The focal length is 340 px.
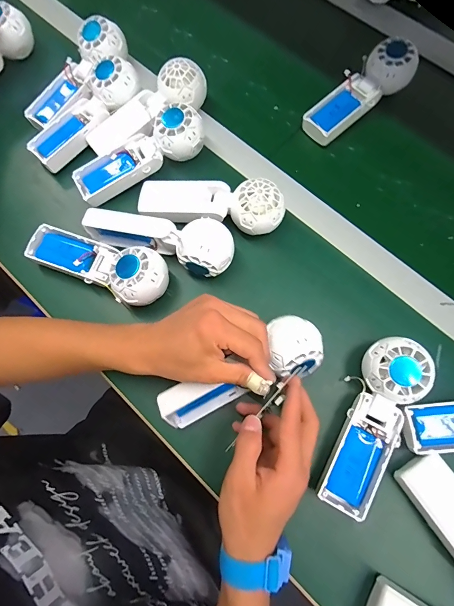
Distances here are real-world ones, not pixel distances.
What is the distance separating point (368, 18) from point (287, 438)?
2.177 ft

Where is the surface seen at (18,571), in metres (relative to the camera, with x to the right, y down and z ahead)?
(-0.127, 0.163, 0.208)

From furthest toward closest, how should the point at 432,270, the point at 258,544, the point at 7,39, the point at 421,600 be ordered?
1. the point at 7,39
2. the point at 432,270
3. the point at 421,600
4. the point at 258,544

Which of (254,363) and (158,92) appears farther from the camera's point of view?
(158,92)

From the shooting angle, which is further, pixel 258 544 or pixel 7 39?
pixel 7 39

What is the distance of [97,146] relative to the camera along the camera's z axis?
46.6 centimetres

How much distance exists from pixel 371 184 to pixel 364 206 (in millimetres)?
35

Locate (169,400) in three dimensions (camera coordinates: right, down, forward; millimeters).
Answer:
(-57, 95, 335)

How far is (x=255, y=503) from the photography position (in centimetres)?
27.2

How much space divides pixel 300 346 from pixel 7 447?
0.946ft

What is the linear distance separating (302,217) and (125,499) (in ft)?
1.195

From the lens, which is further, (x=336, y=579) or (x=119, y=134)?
(x=119, y=134)

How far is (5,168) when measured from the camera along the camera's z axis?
505 millimetres

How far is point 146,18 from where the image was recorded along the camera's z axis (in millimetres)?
546

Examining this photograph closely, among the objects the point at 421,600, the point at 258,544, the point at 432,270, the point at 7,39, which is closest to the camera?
the point at 258,544

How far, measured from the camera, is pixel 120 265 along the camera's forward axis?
366mm

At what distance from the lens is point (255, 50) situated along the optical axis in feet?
1.801

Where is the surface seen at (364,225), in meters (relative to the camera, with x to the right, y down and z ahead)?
(0.180, -0.100, 0.446)

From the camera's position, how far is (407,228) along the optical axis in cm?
44.0

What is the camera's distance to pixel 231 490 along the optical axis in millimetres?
277

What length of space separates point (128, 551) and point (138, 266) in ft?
0.845

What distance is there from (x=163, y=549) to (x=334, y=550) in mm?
177

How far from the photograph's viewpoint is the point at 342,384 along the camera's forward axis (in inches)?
14.90
